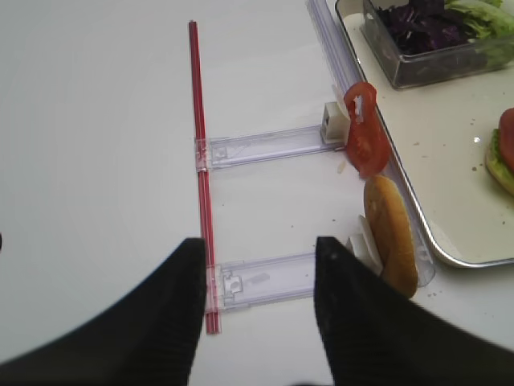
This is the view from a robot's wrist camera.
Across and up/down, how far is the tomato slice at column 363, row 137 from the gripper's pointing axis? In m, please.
0.103 to the right; 0.034 down
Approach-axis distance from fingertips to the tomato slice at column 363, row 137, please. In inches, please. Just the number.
10.3
